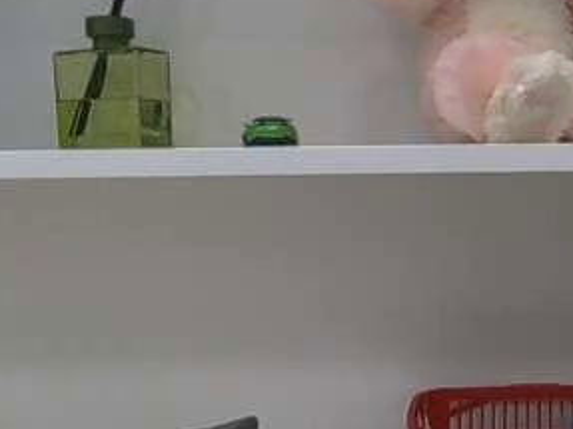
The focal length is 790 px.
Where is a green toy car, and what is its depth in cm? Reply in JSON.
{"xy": [270, 130], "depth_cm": 58.6}
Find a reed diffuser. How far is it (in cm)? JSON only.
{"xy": [112, 78], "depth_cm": 67.8}
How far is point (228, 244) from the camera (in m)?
0.757
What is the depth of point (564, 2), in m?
0.621
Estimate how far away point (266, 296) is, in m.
0.763
